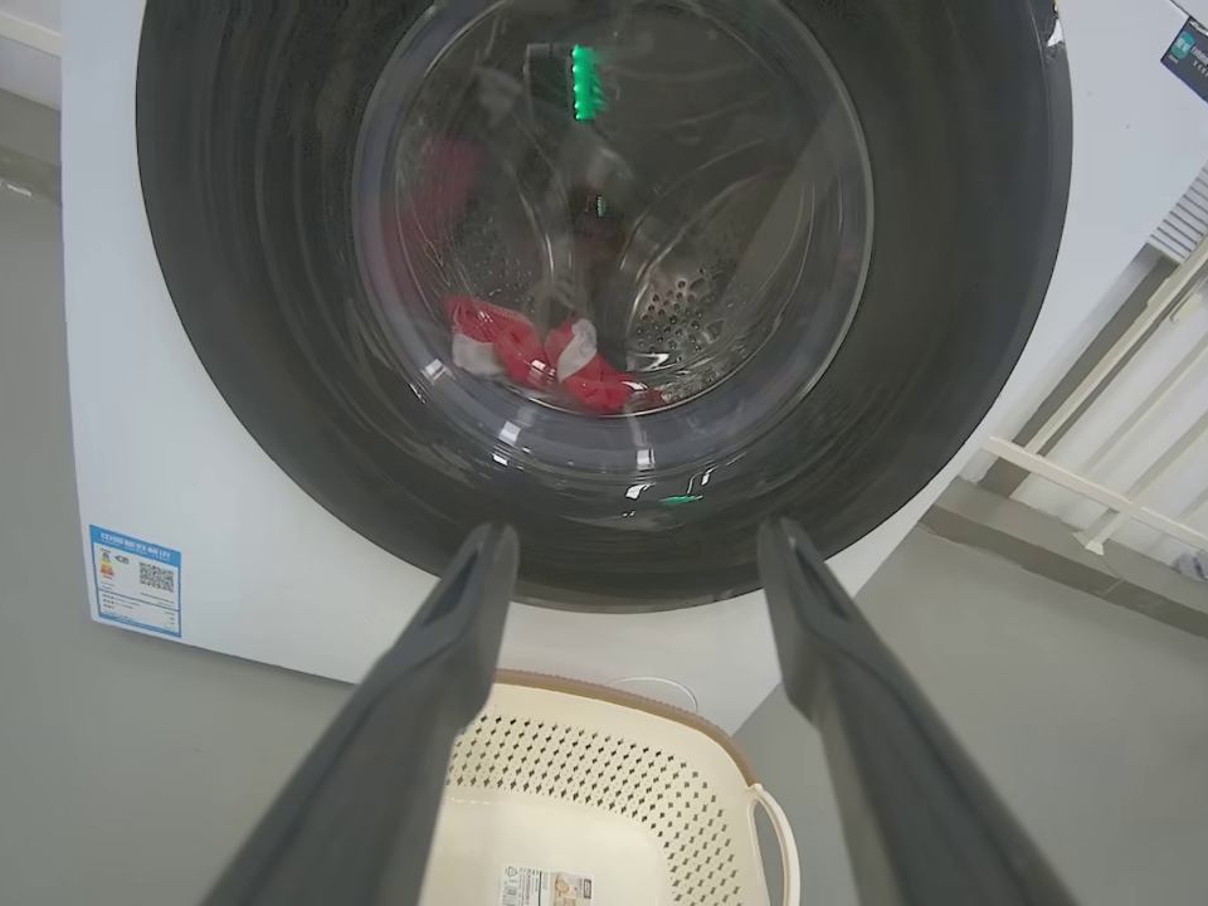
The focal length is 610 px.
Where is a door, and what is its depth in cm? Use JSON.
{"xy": [246, 316], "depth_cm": 34.0}
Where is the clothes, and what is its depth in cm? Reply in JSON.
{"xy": [534, 351], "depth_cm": 47.9}
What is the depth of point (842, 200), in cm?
35.1
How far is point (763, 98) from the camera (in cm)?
34.2
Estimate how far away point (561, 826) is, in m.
0.54
